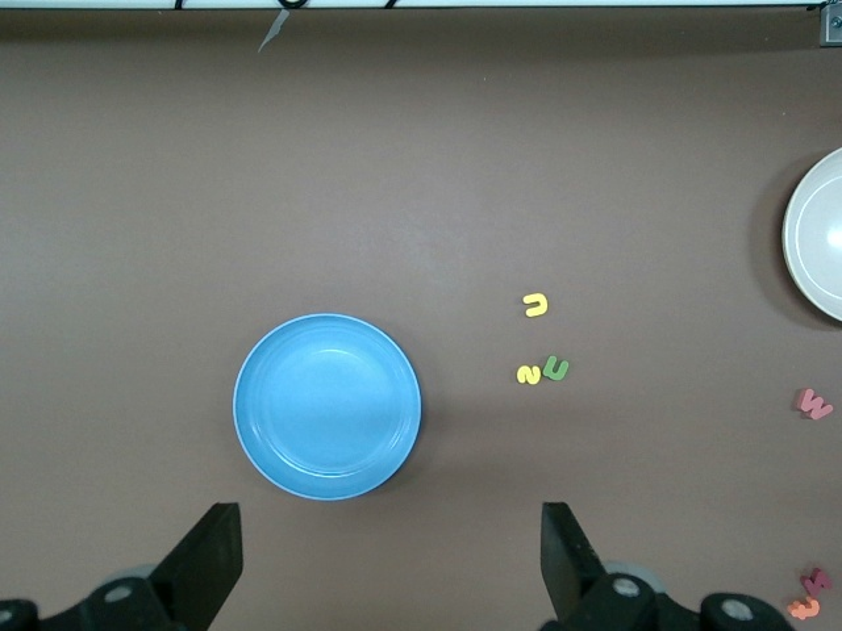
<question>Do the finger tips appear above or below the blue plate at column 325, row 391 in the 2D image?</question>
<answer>below</answer>
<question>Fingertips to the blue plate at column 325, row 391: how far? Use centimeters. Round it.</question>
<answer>40</answer>
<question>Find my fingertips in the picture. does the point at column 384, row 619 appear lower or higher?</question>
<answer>lower</answer>
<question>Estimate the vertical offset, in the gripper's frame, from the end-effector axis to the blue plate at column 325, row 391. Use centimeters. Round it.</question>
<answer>5 down</answer>
